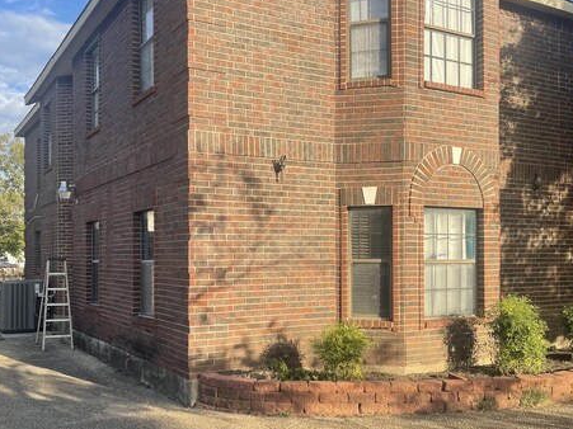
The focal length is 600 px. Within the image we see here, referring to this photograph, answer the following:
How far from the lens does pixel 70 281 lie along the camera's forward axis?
1209cm

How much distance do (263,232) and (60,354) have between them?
5314 millimetres

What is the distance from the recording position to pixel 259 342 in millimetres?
7079

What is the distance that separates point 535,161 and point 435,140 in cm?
267

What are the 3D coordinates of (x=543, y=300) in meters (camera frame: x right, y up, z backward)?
(4.01, -1.35, -9.47)

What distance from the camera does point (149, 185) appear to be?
805cm

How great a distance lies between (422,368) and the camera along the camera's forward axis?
748cm

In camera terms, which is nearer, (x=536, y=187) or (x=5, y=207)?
(x=536, y=187)

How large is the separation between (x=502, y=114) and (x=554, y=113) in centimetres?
111

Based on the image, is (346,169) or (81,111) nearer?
(346,169)

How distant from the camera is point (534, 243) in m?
9.47

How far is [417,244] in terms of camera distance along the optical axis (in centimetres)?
761

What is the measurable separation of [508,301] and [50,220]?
1055cm

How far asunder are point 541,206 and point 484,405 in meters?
4.32

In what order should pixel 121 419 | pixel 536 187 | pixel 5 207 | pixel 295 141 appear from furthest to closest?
pixel 5 207 > pixel 536 187 > pixel 295 141 > pixel 121 419

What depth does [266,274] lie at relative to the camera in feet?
23.7

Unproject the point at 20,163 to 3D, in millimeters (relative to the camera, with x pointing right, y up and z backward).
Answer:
(-19091, 3697, -42255)

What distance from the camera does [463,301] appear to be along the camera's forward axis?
8.18m

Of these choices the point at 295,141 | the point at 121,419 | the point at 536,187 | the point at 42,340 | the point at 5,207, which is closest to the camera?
the point at 121,419

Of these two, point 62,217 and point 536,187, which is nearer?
point 536,187

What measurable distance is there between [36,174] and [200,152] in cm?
1110

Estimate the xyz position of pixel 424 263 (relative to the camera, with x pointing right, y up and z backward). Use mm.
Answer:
(1792, -639, -7799)

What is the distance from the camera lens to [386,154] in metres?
7.63
